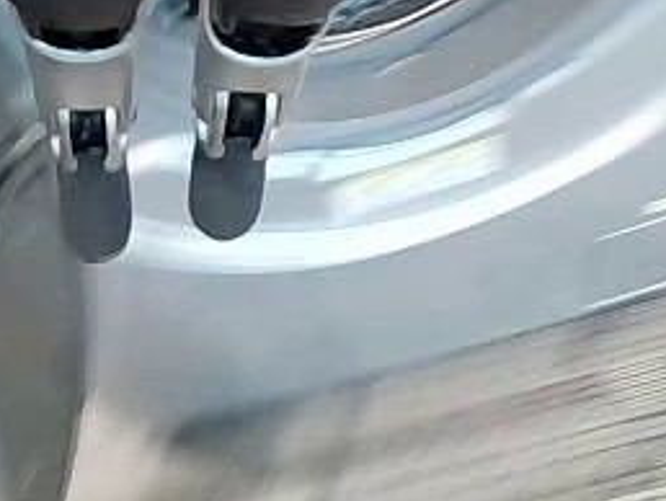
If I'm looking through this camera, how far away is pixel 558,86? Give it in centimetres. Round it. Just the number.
42
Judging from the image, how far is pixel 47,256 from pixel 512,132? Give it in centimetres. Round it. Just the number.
26
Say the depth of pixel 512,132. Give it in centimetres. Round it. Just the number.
43
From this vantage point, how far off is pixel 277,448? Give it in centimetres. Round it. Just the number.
63
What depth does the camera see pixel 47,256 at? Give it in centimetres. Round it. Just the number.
26
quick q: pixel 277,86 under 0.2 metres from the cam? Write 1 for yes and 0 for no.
1
